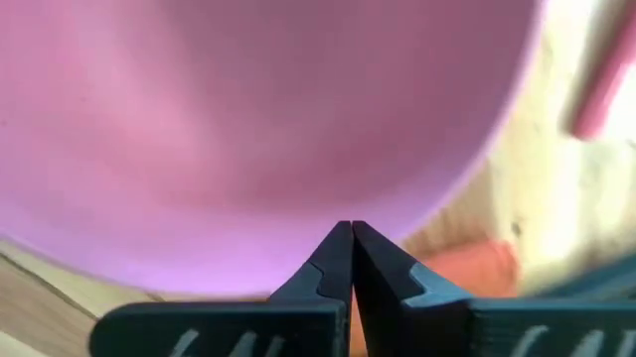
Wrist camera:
### How much extra distance from the camera does pixel (314, 182) have compared with pixel (445, 334)?
It's 139 millimeters deeper.

### distance from camera to pixel (319, 135)?
Somewhere near 169 millimeters.

### Checking: how far is pixel (190, 178) from my camera right now?
163 millimeters or so.

### is pixel (356, 61) closer than 60 millimeters to the camera
(yes/no)
No.

### Not the pixel distance, the real one: how far is pixel (81, 294) from pixel (165, 59)?
They're about 151 millimeters apart.

